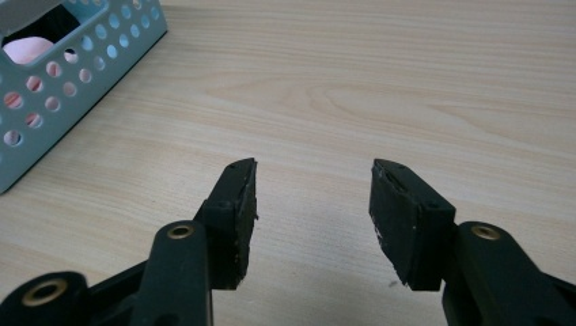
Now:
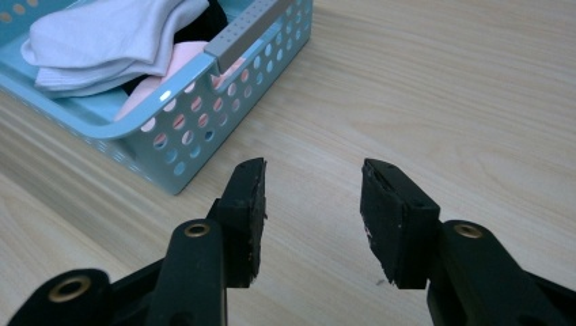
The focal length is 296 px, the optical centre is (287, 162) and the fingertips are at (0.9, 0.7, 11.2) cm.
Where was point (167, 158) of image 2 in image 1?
out of view
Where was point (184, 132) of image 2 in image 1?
out of view
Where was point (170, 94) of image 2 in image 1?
out of view
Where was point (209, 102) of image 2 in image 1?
[16, 79]
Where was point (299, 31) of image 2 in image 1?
[146, 19]
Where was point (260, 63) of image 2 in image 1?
[93, 45]
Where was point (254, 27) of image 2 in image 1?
out of view
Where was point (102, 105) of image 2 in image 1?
out of view
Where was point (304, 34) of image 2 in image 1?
[157, 24]
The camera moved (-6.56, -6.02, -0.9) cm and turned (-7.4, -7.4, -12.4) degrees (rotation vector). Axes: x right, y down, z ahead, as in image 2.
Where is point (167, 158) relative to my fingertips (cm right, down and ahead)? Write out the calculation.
Match in image 1: out of view, so can't triangulate
Depth ≈ 17.1 cm
Right of the camera = (x - centre x) · depth / focal length = (167 - 287) · 17.1 / 296 = -6.9 cm
Down from the camera = (y - centre y) · depth / focal length = (158 - 162) · 17.1 / 296 = -0.2 cm
From the fingertips = (right, down, depth) - fingertips = (-6.9, -0.2, 17.1) - (0.9, 0.7, 11.2) = (-7.8, -0.9, 5.9) cm
Would the fingertips close on that exact spot? no
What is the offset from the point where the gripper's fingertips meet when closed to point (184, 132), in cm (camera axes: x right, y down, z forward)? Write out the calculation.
Match in image 1: out of view, so can't triangulate
Depth ≈ 17.1 cm
Right of the camera = (x - centre x) · depth / focal length = (184 - 287) · 17.1 / 296 = -6.0 cm
Down from the camera = (y - centre y) · depth / focal length = (132 - 162) · 17.1 / 296 = -1.7 cm
From the fingertips = (right, down, depth) - fingertips = (-6.0, -1.7, 17.1) - (0.9, 0.7, 11.2) = (-6.9, -2.4, 5.9) cm
Would the fingertips close on that exact spot? no
